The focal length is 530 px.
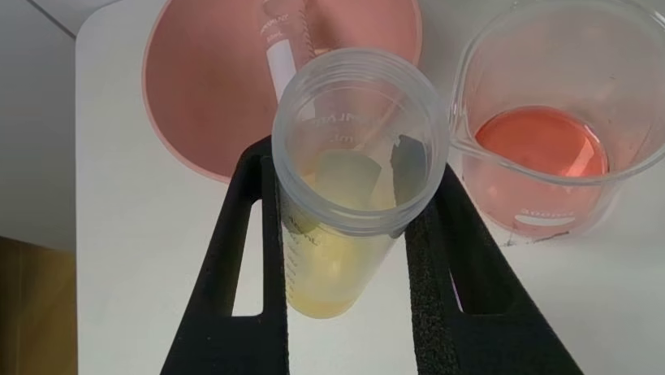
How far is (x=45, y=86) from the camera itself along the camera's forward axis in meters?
0.477

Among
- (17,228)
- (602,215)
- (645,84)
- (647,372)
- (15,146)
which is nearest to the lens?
(645,84)

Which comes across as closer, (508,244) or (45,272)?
(508,244)

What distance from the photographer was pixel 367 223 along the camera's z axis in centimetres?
9.8

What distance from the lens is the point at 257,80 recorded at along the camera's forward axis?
13.27 inches

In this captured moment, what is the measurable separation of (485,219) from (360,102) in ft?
0.648

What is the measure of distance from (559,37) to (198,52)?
199 mm

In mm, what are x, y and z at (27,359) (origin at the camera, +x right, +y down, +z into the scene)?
(-743, 419, 1230)

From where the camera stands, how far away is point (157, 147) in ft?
1.165

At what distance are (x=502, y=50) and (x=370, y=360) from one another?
0.171 metres

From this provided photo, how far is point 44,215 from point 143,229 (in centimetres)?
54.2

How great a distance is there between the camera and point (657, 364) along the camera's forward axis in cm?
25.9

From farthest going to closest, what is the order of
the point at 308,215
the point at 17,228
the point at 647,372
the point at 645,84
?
1. the point at 17,228
2. the point at 647,372
3. the point at 645,84
4. the point at 308,215

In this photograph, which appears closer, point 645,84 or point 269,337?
point 269,337

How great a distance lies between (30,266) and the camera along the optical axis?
1.300 meters

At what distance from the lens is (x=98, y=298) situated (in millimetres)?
334

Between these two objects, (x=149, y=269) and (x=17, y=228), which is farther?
(x=17, y=228)

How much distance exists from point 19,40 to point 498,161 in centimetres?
40.2

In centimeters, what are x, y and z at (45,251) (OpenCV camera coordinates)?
(-74.0, 16.5, 130.0)

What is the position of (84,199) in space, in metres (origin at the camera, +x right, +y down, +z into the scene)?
(-0.174, 0.009, 0.356)

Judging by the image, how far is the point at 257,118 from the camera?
0.334 meters

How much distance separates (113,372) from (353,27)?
0.259 metres

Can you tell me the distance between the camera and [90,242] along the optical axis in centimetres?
34.7
